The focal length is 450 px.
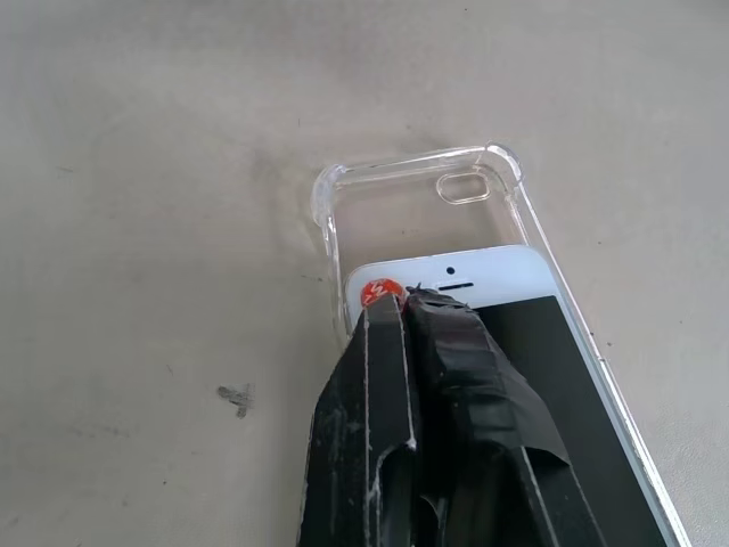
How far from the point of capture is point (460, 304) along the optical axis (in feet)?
0.29

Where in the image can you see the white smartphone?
(484, 271)

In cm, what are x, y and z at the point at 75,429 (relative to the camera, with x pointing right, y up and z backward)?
(-5.4, -3.0, -8.4)

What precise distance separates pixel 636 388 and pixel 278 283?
0.283ft

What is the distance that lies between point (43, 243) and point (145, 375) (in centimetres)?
3.8

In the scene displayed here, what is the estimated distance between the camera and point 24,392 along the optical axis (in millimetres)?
85

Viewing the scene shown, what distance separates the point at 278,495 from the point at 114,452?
1.26 inches

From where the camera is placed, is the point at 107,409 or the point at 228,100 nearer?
the point at 107,409

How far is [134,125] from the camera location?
4.35 inches

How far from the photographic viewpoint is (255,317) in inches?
3.88

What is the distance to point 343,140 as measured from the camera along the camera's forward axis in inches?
4.68

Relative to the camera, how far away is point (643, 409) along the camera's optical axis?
0.10 m

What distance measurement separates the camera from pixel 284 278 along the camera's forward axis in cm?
10.3

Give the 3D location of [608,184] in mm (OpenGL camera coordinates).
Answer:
(71, 25, -126)

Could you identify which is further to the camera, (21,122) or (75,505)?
(21,122)

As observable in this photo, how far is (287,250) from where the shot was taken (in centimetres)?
10.6

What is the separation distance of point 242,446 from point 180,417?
0.01 meters

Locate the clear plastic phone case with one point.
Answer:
[415,189]
